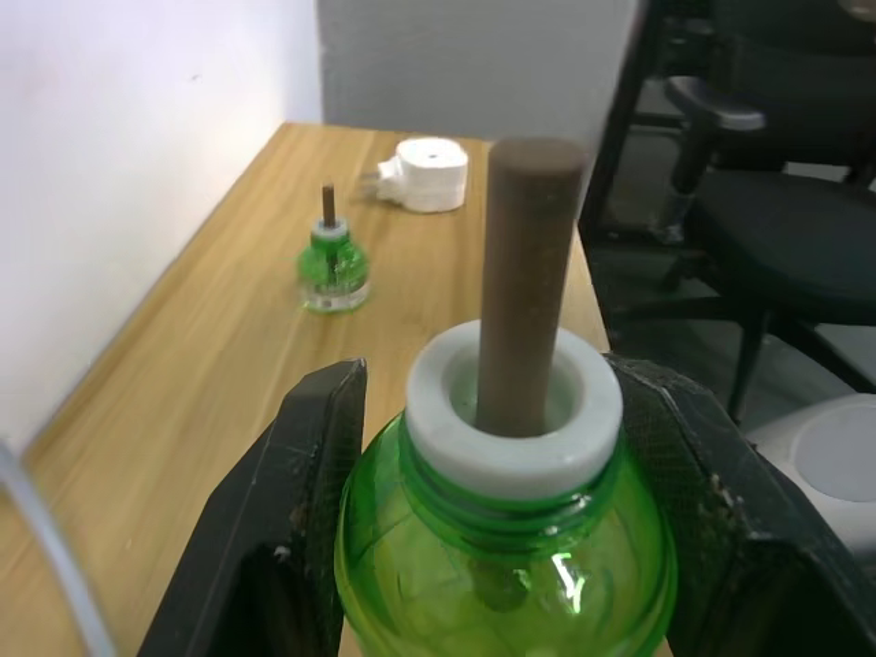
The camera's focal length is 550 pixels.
Of the brown wick rod and the white rounded mosquito repellent heater, the one with the larger depth is the white rounded mosquito repellent heater.
A gripper closing on the white rounded mosquito repellent heater needs an opening of about 3 in.
